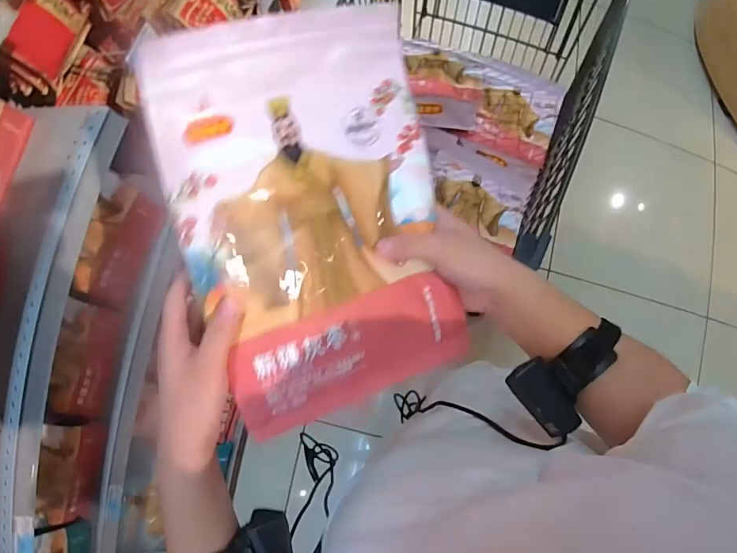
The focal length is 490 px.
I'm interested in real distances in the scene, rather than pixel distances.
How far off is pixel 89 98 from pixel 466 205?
884 millimetres

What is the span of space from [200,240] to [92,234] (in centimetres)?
62.3

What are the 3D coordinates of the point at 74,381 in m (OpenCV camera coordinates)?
(-0.574, 0.187, 0.807)

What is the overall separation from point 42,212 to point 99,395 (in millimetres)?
411

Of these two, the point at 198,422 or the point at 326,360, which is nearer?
the point at 198,422

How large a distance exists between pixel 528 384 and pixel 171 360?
28.5 cm

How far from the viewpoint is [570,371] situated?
37.0 cm

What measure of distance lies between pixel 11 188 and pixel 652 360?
94.9cm

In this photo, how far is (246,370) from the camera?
0.37 metres

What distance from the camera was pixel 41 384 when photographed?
60.9 centimetres

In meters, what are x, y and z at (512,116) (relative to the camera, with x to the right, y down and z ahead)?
(0.328, -0.378, 1.062)

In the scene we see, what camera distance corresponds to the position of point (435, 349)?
438 millimetres

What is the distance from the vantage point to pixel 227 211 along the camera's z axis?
35.4 centimetres

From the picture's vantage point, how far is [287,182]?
372mm

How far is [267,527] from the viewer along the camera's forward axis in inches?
13.71

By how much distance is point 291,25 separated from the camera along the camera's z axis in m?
0.35

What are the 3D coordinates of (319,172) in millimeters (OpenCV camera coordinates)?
(-39, -83, 382)

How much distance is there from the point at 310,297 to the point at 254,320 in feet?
0.16

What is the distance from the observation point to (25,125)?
26.90 inches
